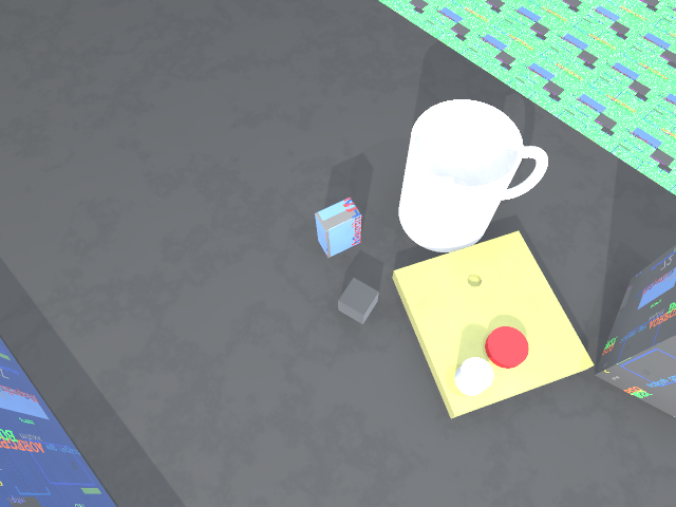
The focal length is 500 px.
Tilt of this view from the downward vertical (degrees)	26°
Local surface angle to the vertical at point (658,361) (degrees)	0°
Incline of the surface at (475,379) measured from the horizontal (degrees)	0°
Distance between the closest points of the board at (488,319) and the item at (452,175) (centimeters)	0.5 cm
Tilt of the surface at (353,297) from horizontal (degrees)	0°
